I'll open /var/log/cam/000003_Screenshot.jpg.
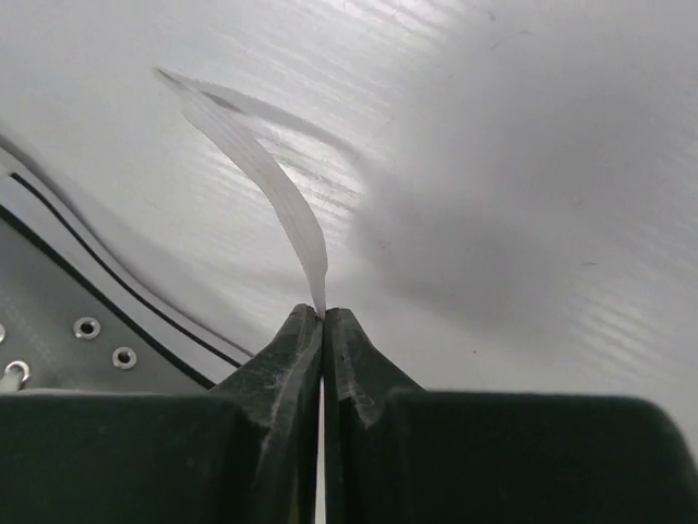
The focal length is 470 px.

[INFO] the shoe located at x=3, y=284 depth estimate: 17 cm
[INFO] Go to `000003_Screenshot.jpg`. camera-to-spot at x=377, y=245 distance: 18 cm
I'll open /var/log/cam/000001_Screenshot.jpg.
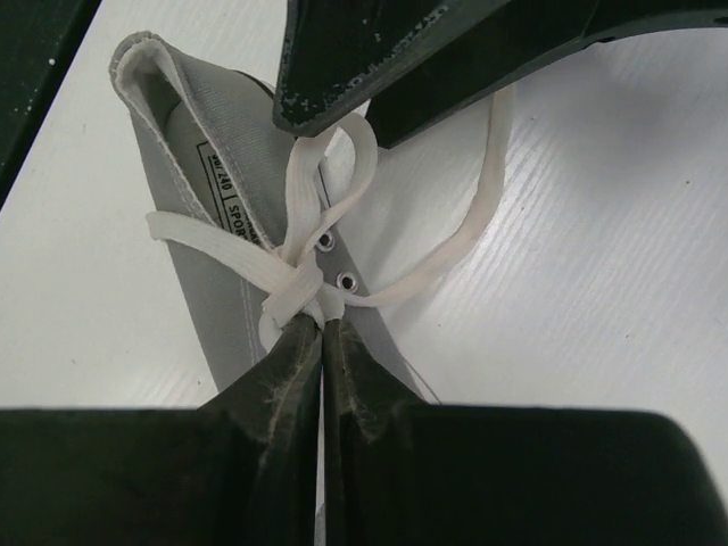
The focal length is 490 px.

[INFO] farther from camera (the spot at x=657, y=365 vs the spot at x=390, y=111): the spot at x=657, y=365
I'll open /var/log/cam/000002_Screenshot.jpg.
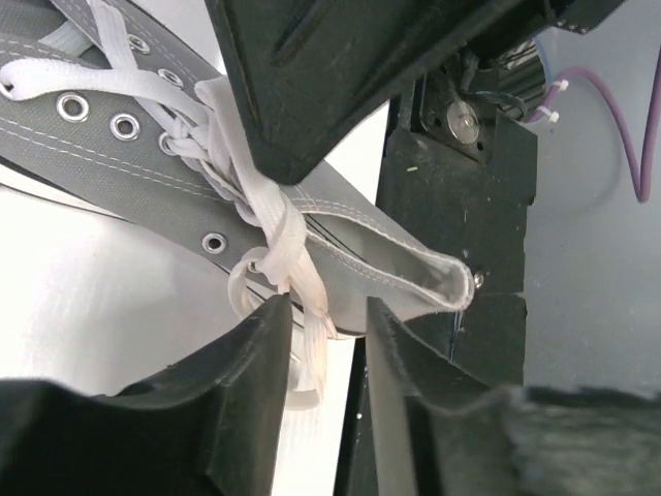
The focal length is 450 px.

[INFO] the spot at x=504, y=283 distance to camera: 31 cm
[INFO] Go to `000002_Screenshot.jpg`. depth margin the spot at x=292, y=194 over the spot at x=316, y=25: 8 cm
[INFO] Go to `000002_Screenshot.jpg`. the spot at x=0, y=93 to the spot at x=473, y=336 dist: 26 cm
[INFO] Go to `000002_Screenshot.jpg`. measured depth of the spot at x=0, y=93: 14 cm
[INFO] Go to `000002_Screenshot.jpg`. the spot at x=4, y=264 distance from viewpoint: 17 cm
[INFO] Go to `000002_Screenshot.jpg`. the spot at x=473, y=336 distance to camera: 28 cm
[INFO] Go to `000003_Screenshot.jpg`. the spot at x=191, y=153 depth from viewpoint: 18 cm
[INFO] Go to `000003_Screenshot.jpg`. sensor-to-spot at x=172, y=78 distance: 17 cm
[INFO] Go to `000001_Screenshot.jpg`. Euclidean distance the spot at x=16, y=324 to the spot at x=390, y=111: 21 cm
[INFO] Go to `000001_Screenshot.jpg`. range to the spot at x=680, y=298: 21 cm
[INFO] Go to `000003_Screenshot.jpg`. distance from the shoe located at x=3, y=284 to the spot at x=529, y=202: 19 cm
